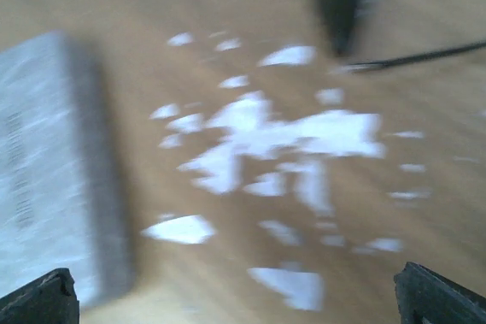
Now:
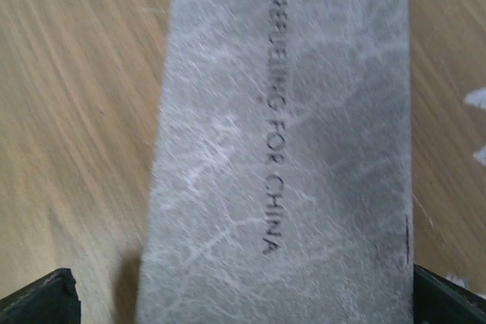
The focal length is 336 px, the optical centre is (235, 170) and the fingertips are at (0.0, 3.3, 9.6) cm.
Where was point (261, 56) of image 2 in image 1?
[8, 142]
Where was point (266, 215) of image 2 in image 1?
[20, 212]
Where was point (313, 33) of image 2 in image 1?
[27, 123]
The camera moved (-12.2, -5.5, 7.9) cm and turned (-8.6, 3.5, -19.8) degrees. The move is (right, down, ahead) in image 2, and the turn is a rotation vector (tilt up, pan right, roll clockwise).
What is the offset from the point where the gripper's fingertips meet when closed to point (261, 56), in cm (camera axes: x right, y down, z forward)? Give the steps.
Match in image 1: (8, 142)
Lens distortion: small
Without the rotation = (8, 142) rotated by (8.6, -3.5, 19.8) degrees = (1, 2)
Disparity in x = 1 - 261 = -260 px
Pixels from centre = 1 - 235 = -234 px
Depth = (focal length · move right - pixels from centre · move ahead) / disparity = (336 · (-12.2) - (-234) · 7.9) / (-260) = (-4099.2 - (-1848.6)) / (-260) = -2250.6 / (-260) = 8.7 cm
Right of the camera = (x - centre x) · depth / focal length = (261 - 235) · 8.7 / 336 = 0.7 cm
Down from the camera = (y - centre y) · depth / focal length = (56 - 170) · 8.7 / 336 = -3.0 cm
From the fingertips = (right, down, depth) - fingertips = (0.7, -3.0, 8.7) - (0.0, 3.3, 9.6) = (0.7, -6.3, -0.9) cm
If I closed now, would that point be between the fingertips? no
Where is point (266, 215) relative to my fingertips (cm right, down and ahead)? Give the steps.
Match in image 1: (20, 212)
Lens distortion: small
Without the rotation = (20, 212) rotated by (8.6, -3.5, 19.8) degrees = (-5, 80)
Disparity in x = -5 - 266 = -271 px
Pixels from centre = -5 - 235 = -240 px
Depth = (focal length · move right - pixels from centre · move ahead) / disparity = (336 · (-12.2) - (-240) · 7.9) / (-271) = (-4099.2 - (-1896)) / (-271) = -2203.2 / (-271) = 8.1 cm
Right of the camera = (x - centre x) · depth / focal length = (266 - 235) · 8.1 / 336 = 0.7 cm
Down from the camera = (y - centre y) · depth / focal length = (215 - 170) · 8.1 / 336 = 1.1 cm
From the fingertips = (right, down, depth) - fingertips = (0.7, 1.1, 8.1) - (0.0, 3.3, 9.6) = (0.7, -2.2, -1.5) cm
If I closed now, would that point be between the fingertips? no
